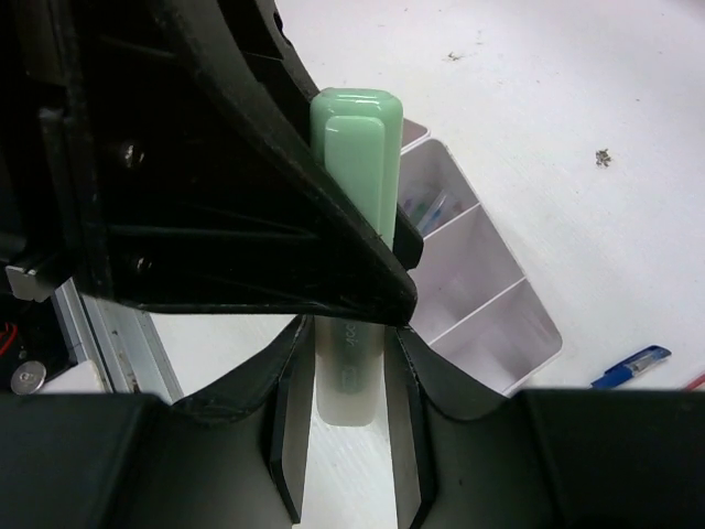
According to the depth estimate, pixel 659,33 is 47.3 centimetres from the camera.
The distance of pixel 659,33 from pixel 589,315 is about 35.3 centimetres.
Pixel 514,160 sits 41.9 centimetres from the camera.
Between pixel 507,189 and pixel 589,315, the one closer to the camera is pixel 589,315.
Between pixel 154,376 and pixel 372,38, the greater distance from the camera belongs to pixel 372,38.
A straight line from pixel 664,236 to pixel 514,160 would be 14.4 centimetres long.
